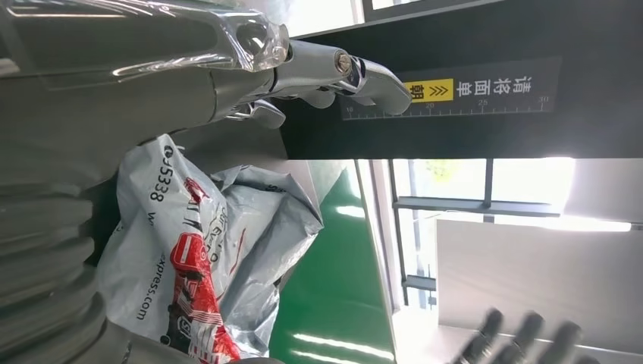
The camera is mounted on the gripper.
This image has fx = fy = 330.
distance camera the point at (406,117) 353 mm.
